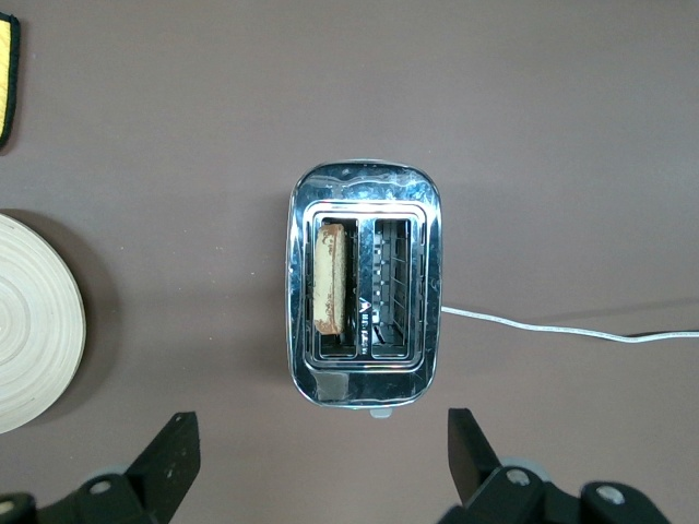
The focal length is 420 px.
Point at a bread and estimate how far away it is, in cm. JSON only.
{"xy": [328, 280], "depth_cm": 37.4}
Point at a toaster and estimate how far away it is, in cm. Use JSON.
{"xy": [366, 284], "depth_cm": 41.5}
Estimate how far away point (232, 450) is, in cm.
60.3
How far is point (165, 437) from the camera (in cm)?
12.9
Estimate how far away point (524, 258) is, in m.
0.607
